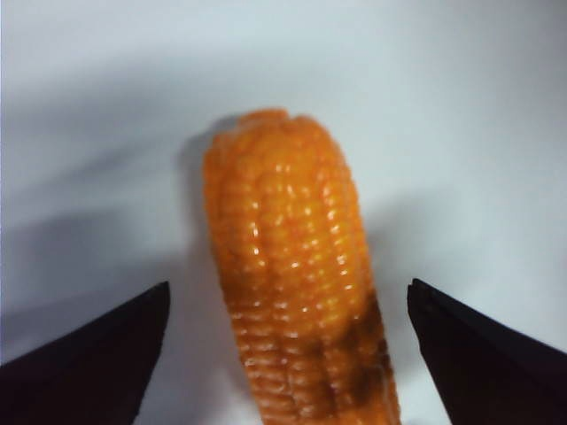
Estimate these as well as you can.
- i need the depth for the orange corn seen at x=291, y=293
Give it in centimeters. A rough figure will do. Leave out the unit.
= 12
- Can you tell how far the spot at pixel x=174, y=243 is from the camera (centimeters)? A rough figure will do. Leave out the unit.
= 16
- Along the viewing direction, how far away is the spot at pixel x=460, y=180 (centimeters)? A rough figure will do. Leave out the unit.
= 19
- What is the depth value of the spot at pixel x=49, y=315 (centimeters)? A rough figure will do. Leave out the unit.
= 15
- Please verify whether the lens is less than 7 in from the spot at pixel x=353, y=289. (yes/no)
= yes
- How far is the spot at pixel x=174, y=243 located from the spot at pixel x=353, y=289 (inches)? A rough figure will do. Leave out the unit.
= 3
